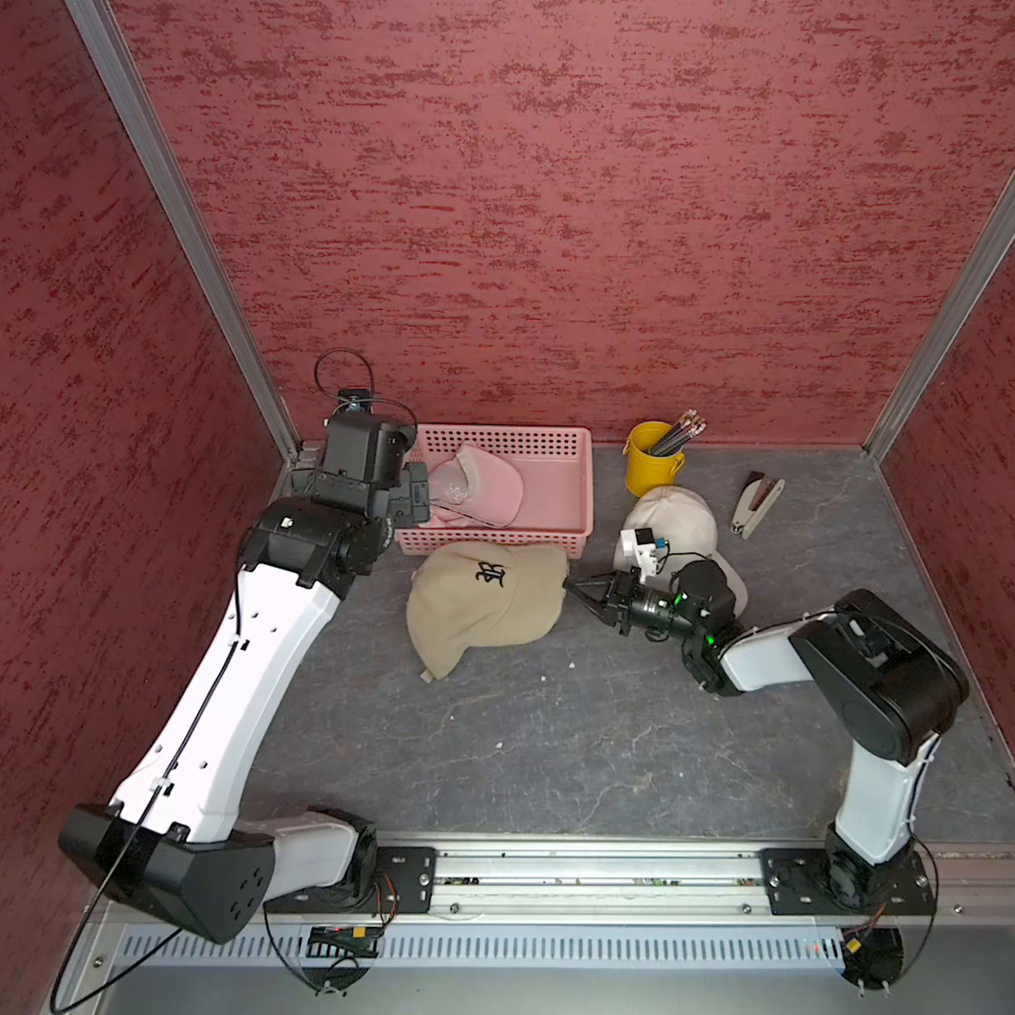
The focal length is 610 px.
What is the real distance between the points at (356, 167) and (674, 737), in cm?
91.8
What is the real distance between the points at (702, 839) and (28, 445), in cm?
90.9
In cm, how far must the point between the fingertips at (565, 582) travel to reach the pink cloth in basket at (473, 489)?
34.7
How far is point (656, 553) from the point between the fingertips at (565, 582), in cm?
13.6
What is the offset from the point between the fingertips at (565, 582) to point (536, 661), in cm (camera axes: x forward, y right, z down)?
7.7, -4.3, 13.2
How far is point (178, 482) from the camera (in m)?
0.909
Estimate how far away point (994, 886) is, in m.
0.767
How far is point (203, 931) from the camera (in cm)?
40.1
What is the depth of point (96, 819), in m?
0.382
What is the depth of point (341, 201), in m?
0.891
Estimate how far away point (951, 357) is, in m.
1.051
